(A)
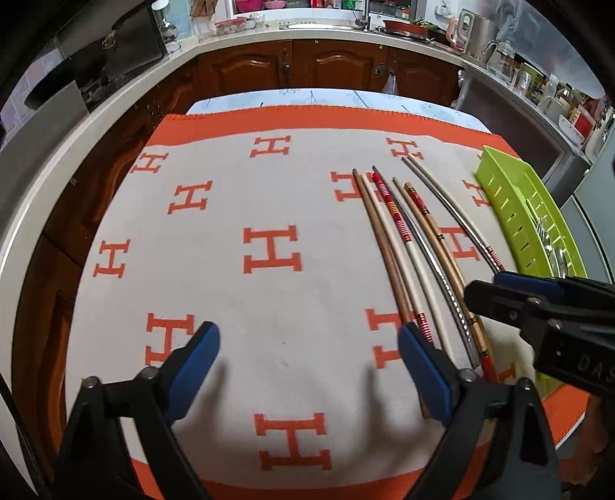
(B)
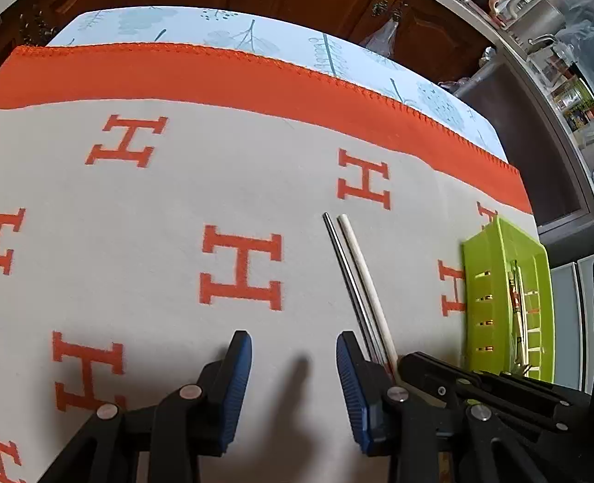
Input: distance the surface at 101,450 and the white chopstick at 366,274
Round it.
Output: 7 inches
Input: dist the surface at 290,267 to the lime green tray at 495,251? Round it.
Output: 7 inches
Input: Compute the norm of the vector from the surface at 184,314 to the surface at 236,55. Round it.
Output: 9 inches
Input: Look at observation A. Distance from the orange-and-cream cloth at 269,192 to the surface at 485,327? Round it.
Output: 9 inches
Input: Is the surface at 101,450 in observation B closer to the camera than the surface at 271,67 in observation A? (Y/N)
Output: Y
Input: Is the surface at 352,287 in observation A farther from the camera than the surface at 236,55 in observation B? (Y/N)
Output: N
